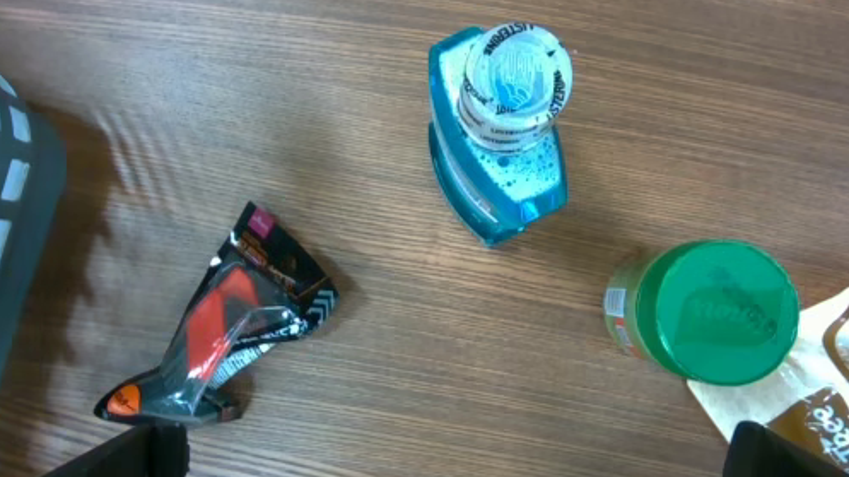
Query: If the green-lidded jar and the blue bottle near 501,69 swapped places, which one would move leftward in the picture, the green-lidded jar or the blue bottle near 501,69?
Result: the green-lidded jar
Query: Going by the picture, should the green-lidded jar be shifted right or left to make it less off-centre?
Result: left
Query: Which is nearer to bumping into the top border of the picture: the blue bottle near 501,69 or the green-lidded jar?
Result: the blue bottle
